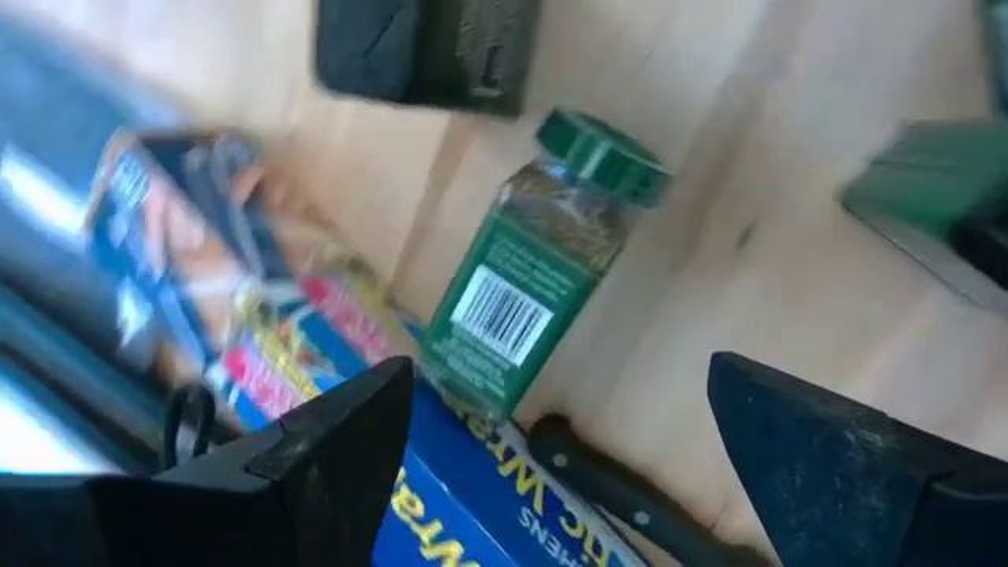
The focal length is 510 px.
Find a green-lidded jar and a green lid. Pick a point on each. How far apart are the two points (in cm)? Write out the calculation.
Green-lidded jar: at (555, 230), depth ~ 15.1 cm
Green lid: at (604, 156), depth ~ 14.0 cm
Difference in the image plane ~ 2.3 cm
Depth difference = 15.1 - 14.0 = 1.1 cm
Total distance = sqrt(difference in the image plane**2 + depth difference**2) = sqrt(2.3**2 + 1.1**2) = 2.5 cm
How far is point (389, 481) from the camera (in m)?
0.093
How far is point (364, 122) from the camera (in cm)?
21.2
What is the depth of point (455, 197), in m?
0.207
